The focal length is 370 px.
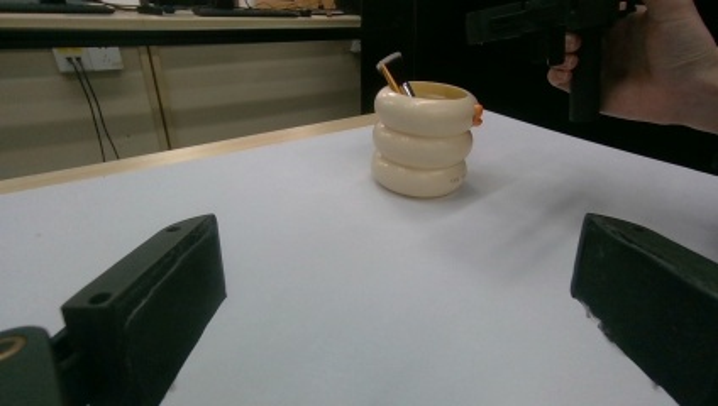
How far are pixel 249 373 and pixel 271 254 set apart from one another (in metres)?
0.10

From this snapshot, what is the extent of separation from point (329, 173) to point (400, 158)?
95mm

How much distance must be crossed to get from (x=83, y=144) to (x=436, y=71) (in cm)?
131.4

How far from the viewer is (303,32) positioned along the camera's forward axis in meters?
1.22

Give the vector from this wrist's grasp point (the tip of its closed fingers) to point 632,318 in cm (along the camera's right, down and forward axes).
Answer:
(4.5, 1.6, -4.0)

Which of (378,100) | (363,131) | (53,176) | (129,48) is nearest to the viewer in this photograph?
(378,100)

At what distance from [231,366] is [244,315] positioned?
36 mm

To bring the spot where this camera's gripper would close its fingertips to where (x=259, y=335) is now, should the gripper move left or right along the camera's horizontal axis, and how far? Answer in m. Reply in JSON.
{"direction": "left", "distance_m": 0.068}

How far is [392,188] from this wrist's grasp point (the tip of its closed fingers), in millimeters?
263

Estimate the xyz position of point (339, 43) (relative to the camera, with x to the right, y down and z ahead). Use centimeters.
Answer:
(-9.8, -79.3, 180.9)

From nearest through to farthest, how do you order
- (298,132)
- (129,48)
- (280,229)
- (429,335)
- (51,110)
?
(429,335)
(280,229)
(298,132)
(51,110)
(129,48)

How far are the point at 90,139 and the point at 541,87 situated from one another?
4.879 feet

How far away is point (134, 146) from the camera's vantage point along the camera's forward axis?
1.39 metres

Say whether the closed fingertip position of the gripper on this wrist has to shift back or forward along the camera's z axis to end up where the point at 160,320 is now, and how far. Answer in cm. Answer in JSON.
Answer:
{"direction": "back", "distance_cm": 4.9}

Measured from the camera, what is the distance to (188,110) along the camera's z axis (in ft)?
4.88

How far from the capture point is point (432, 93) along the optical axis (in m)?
0.40

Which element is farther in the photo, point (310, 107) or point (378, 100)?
point (310, 107)

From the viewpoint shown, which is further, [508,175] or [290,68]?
[290,68]

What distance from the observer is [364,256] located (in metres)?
0.29

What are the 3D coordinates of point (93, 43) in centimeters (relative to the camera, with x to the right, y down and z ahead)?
(-64.5, -39.1, 88.5)

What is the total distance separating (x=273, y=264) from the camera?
27.3 cm

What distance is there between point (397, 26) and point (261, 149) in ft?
3.90

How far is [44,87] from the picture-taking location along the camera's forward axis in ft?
3.76

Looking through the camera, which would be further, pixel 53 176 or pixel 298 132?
pixel 298 132

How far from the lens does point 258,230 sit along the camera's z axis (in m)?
0.31

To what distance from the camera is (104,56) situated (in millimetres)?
1211

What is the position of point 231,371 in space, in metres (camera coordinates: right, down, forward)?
(-0.069, 0.090, 0.195)
